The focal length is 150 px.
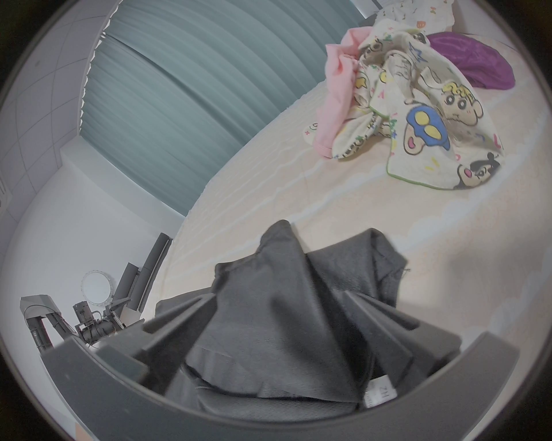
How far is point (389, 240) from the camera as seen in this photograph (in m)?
0.091

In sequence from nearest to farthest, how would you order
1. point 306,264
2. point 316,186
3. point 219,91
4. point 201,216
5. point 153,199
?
point 306,264 < point 316,186 < point 201,216 < point 219,91 < point 153,199

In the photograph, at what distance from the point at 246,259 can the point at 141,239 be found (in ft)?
8.322

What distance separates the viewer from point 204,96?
1.051m

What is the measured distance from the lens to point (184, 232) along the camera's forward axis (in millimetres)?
745

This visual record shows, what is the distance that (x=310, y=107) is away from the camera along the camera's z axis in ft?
1.450

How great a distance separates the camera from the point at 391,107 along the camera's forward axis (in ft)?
0.323

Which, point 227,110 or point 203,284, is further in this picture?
point 227,110

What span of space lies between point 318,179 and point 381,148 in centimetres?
8.6

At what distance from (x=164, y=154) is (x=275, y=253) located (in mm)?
2126

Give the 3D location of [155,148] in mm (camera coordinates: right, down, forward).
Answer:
(-1506, -903, 1429)

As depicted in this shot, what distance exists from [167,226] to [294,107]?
2.371 metres

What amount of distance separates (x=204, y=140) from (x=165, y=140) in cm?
52.9

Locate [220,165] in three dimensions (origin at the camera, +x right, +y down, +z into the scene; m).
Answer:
(-0.642, -0.652, 1.626)

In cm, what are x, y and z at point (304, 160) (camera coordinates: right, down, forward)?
(5.0, -10.3, 24.2)

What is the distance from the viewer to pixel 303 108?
0.513 metres

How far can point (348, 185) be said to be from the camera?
5.69 inches

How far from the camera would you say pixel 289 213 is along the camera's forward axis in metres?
0.189

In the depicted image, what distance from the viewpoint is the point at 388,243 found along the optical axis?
0.083m

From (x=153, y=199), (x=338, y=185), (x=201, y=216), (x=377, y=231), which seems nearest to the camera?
(x=377, y=231)

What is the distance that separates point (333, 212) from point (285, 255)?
6.3cm

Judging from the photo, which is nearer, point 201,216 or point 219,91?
point 201,216

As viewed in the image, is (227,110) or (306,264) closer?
(306,264)
